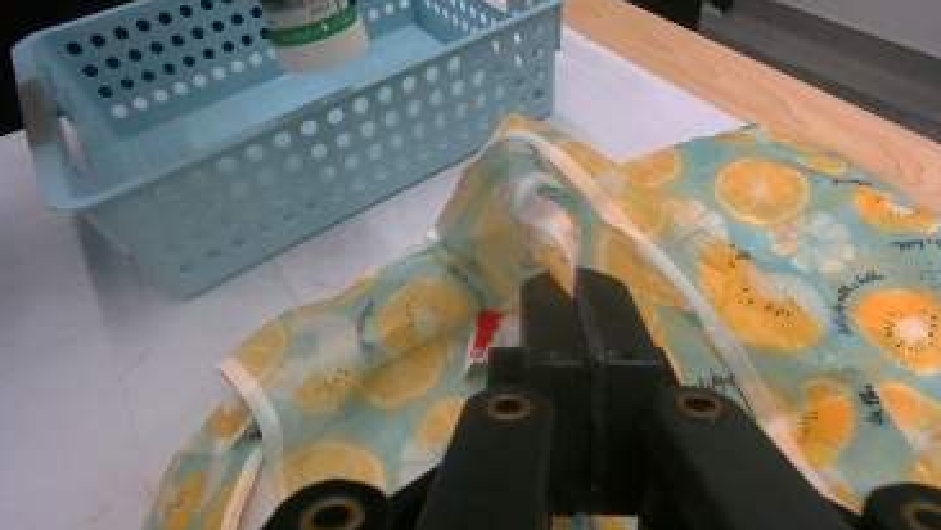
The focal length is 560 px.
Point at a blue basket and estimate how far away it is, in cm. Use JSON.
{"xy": [214, 155], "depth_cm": 26.3}
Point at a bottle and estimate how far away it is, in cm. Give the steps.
Pixel: (317, 27)
Edges: (271, 36), (357, 7)
Size in the image = √((357 − 271)² + (36 − 7)²) = 91 px
Real size ≈ 3.4 cm
Depth = focal length × real size ÷ size in the image = 560 × 3.4 ÷ 91 = 20.9 cm
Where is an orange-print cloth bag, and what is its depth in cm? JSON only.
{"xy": [831, 304], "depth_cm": 27.0}
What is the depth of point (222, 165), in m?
0.27
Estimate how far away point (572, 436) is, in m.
0.08
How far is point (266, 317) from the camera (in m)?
0.30
